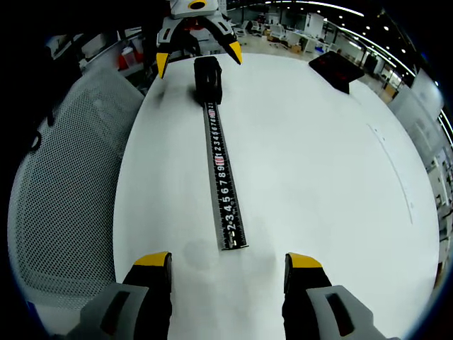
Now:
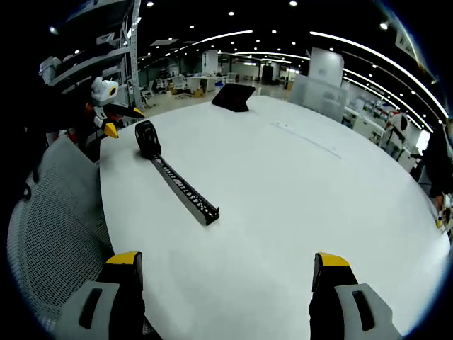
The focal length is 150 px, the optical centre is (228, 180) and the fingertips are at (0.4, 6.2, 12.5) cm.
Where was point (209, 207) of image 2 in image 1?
[238, 231]
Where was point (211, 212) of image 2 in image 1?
[237, 239]
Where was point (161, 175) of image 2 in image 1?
[205, 135]
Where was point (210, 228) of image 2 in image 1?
[227, 255]
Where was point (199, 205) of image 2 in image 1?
[227, 219]
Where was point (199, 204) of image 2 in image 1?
[229, 217]
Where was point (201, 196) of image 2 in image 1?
[237, 206]
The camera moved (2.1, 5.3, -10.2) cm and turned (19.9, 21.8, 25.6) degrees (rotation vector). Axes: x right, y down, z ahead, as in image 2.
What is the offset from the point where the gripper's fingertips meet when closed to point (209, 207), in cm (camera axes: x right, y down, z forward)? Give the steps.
Match in image 1: (238, 231)
Lens distortion: small
Without the rotation = (238, 231) rotated by (-19.9, -21.8, -25.6) degrees = (217, 302)
Disparity in y = 302 − 207 = 95 px
Pixels from centre = 302 − 180 = 122 px
Depth = (focal length × move down − pixels from centre × move ahead) / disparity = (150 × 5.3 − 122 × (-10.2)) / 95 = (795 − (-1244.4)) / 95 = 2039.4 / 95 = 21.5 cm
Right of the camera ≈ -2.8 cm
Down from the camera ≈ 4.0 cm
Offset = (right, down, depth) − fingertips = (-2.8, 4.0, 21.5) − (0.4, 6.2, 12.5) = (-3.2, -2.2, 9.0) cm
Would the fingertips close on that exact spot? no
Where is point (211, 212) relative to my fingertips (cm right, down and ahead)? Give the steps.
Match in image 1: (237, 239)
Lens distortion: small
Without the rotation = (237, 239) rotated by (-19.9, -21.8, -25.6) degrees = (221, 313)
Disparity in y = 313 − 212 = 101 px
Pixels from centre = 313 − 180 = 133 px
Depth = (focal length × move down − pixels from centre × move ahead) / disparity = (150 × 5.3 − 133 × (-10.2)) / 101 = (795 − (-1356.6)) / 101 = 2151.6 / 101 = 21.3 cm
Right of the camera = (x − centre x) × depth / focal length = (211 − 228) × 21.3 / 150 = -2.4 cm
Down from the camera = (y − centre y) × depth / focal length = (212 − 180) × 21.3 / 150 = 4.5 cm
Offset = (right, down, depth) − fingertips = (-2.4, 4.5, 21.3) − (0.4, 6.2, 12.5) = (-2.8, -1.7, 8.8) cm
Would the fingertips close on that exact spot? no
